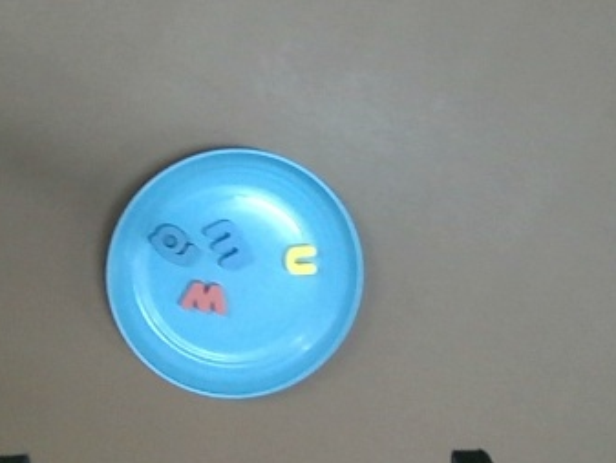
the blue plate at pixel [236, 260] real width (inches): 7.7
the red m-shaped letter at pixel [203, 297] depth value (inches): 22.2
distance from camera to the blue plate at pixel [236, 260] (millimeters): 562
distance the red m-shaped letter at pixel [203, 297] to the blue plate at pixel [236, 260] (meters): 0.039
